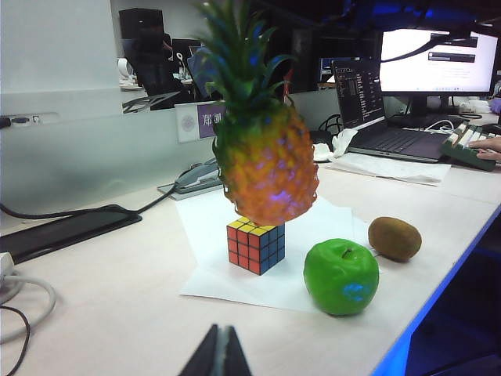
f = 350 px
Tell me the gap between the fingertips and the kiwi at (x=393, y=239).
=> 0.432 meters in a straight line.
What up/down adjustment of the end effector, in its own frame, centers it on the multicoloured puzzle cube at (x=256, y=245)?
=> Move the gripper 0.199 meters down.
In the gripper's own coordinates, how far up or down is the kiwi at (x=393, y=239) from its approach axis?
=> Move the gripper 0.213 meters down.
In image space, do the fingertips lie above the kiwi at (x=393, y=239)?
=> No.
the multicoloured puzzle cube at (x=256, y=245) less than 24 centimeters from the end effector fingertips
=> No.
